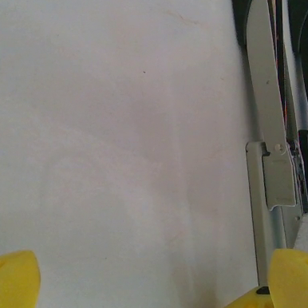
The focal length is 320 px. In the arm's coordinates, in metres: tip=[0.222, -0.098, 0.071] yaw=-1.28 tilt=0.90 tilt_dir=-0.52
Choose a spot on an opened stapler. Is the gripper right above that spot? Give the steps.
Opened stapler: pixel (268, 117)
Where the gripper would land: (63, 242)
Offset right in the picture ≈ 0.145 m
Offset up in the picture ≈ 0.072 m
Picture right, in the arm's axes = (cos(yaw), sin(yaw)) = (cos(-1.28), sin(-1.28)) = (0.287, -0.958)
Picture up, in the arm's axes = (-sin(yaw), cos(yaw)) = (0.958, 0.287)
Move = offset right · picture right + offset up · picture up = 0.145 · (0.287, -0.958) + 0.072 · (0.958, 0.287) = (0.111, -0.118) m
Goal = tip + move = (0.222, -0.098) + (0.111, -0.118) = (0.333, -0.216) m
Length of the move = √(0.111² + (-0.118)²) = 0.162 m
Lined up (within 0.02 m)? 0.162 ≥ 0.02, so no
